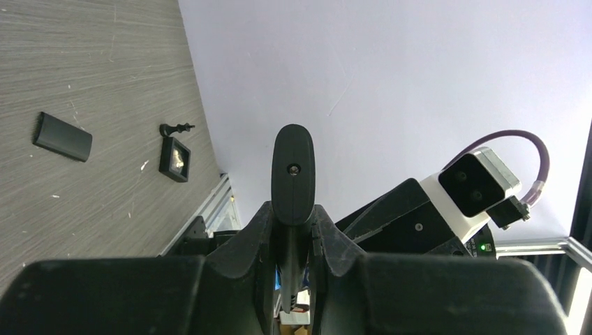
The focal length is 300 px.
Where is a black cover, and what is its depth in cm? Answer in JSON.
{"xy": [60, 137], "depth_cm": 34.9}
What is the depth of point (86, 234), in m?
0.378
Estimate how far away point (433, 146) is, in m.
0.777
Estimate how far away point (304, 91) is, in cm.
75.1
